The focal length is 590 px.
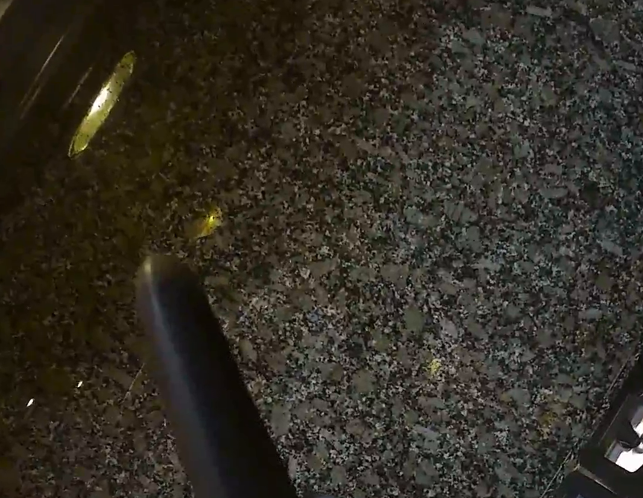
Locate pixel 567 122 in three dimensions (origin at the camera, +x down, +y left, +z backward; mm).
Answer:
(-115, -219, -543)

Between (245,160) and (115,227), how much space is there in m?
0.125

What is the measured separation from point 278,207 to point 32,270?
21.9 cm

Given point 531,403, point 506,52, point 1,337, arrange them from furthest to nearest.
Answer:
point 506,52, point 531,403, point 1,337

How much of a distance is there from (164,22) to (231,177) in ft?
0.484

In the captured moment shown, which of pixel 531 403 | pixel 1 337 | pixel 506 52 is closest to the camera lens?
pixel 1 337

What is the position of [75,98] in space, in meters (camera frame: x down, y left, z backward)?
(-0.134, 0.209, -0.501)

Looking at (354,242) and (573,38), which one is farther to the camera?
(573,38)

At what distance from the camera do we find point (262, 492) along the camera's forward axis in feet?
0.341

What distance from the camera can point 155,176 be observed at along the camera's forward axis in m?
0.501

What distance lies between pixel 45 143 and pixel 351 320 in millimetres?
304

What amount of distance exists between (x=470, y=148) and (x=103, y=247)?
0.327 m

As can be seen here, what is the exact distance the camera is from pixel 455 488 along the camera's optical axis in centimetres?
49.5

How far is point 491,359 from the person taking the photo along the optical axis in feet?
1.678

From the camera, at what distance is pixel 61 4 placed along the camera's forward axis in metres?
0.492

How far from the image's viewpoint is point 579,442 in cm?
51.1

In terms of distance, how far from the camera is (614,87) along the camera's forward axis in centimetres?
55.1

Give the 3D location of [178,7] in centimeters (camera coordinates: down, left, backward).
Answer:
(-21.2, 12.1, -51.9)

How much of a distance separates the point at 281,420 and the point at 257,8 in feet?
1.167

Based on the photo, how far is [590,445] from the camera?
439 mm

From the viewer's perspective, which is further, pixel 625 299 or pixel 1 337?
pixel 625 299

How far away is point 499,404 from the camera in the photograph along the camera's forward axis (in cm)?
50.8

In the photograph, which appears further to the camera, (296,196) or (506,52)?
(506,52)
